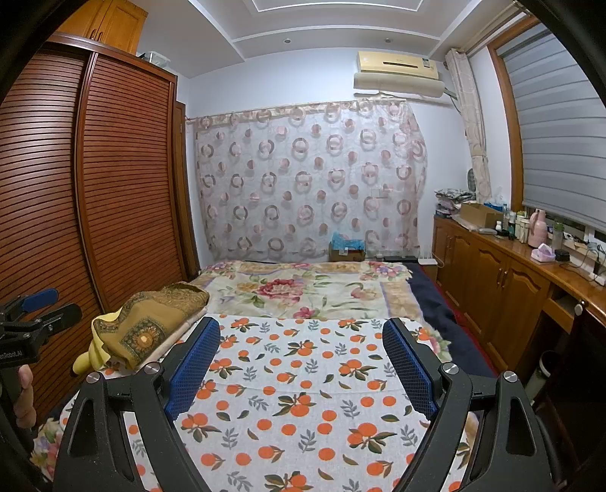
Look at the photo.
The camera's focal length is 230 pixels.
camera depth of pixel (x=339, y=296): 3.6 feet
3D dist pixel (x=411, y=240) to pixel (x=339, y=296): 4.3 feet
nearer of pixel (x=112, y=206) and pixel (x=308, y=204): pixel (x=112, y=206)
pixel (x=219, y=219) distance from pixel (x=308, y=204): 3.0 feet
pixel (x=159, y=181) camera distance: 3.6 feet
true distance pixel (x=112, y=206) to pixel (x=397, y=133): 7.1 feet
